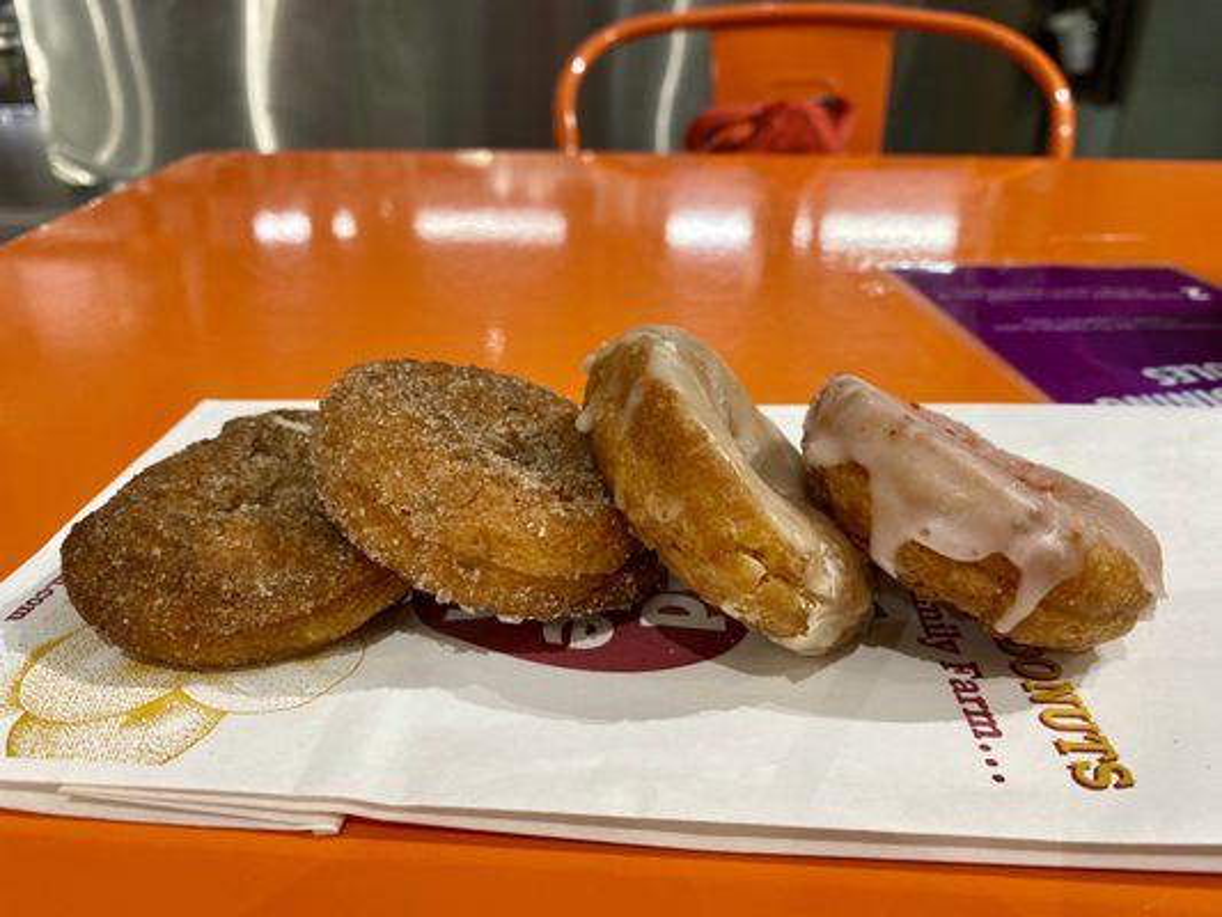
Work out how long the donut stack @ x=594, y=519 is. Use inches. I'd put the donut stack @ x=594, y=519 at 8.1 inches.
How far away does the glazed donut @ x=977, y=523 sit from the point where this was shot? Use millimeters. Approximately 311 millimeters.
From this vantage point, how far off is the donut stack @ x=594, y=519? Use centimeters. 33.0 centimeters or so.
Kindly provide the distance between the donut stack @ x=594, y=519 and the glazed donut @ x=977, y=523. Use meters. 0.074 meters or so.
